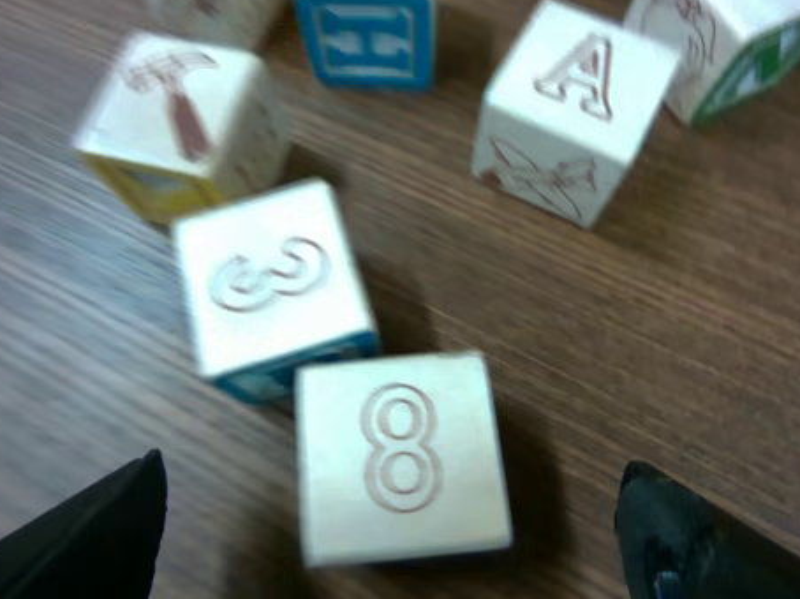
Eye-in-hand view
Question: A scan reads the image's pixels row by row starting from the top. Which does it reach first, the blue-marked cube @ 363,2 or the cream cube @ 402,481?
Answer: The blue-marked cube

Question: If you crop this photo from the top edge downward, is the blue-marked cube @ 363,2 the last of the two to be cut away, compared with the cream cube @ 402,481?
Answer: No

